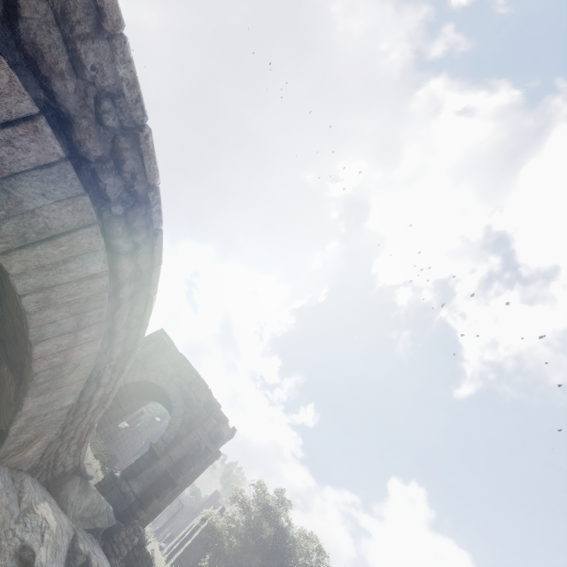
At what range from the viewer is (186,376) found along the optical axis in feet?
53.6

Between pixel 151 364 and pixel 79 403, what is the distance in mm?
11505

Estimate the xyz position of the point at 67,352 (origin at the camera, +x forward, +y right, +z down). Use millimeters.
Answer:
(4176, -3178, 1011)

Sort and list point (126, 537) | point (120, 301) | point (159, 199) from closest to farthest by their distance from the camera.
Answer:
point (159, 199) < point (120, 301) < point (126, 537)

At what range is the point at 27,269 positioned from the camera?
287 cm

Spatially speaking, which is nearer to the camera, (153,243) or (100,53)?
(100,53)

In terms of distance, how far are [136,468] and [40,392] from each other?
11.3 metres

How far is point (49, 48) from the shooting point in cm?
193

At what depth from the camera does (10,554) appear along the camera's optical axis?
15.9 feet

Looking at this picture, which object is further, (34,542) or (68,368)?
(34,542)

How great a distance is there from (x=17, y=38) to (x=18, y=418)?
5.13m

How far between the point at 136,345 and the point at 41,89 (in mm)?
4383

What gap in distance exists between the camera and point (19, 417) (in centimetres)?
443

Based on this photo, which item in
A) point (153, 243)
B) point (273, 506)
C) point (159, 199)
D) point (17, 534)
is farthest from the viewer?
point (273, 506)

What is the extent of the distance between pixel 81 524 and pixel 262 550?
15.0 meters

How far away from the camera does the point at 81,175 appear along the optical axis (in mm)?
2645

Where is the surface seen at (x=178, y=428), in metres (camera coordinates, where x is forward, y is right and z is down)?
(14.39, -5.33, 7.35)

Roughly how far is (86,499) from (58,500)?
0.91 metres

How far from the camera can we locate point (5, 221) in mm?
2424

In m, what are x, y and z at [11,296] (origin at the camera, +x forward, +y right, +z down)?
(3.74, -3.59, 0.17)

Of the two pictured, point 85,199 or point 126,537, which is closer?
point 85,199

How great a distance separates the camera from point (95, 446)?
18.4 meters

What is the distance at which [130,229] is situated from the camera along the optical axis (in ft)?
11.4
